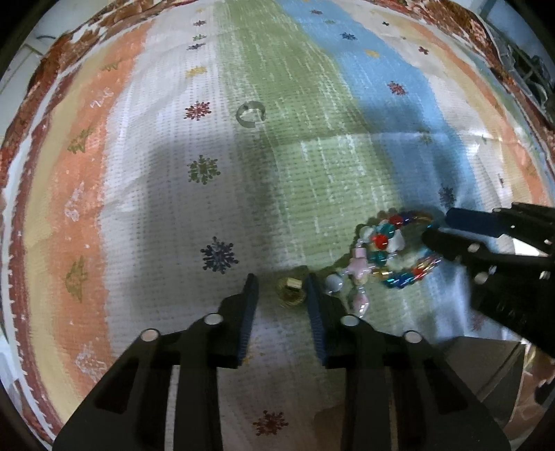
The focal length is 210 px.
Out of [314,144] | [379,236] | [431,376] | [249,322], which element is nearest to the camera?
[431,376]

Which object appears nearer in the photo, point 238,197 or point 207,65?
point 238,197

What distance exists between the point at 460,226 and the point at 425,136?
8.7 cm

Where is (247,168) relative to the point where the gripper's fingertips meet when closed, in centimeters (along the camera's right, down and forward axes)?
(-2.2, -7.5, 0.4)

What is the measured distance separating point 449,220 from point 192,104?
0.762 ft

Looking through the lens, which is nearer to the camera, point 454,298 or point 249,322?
point 249,322

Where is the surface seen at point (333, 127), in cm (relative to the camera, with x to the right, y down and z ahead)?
(4.0, -7.7, 14.6)

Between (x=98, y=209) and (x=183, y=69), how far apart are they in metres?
0.157

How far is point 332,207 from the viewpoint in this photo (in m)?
0.133

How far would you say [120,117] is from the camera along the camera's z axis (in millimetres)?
140

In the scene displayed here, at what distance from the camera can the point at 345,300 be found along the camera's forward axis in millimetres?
120

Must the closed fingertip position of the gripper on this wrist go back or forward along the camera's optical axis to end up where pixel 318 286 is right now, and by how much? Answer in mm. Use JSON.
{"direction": "back", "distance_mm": 27}

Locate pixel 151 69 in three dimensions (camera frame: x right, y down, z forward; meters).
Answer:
(-0.148, -0.182, 0.157)

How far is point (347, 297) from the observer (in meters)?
0.120

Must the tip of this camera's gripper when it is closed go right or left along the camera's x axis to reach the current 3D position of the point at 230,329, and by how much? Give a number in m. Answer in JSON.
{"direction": "left", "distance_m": 0.019}

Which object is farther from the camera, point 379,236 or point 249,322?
point 379,236

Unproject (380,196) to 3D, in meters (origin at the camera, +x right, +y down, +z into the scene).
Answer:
(0.069, -0.023, 0.136)

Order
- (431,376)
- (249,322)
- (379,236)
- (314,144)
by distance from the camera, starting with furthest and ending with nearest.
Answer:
(314,144) > (379,236) > (249,322) > (431,376)

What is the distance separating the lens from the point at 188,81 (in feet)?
0.497

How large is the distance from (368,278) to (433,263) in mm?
58

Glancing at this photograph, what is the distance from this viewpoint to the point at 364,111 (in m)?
0.152

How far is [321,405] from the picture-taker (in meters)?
0.103

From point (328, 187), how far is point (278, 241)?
0.049 metres

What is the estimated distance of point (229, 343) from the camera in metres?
0.068

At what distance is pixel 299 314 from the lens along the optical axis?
117 millimetres

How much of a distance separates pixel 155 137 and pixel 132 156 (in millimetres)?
24

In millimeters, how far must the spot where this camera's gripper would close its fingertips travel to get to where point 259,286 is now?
16
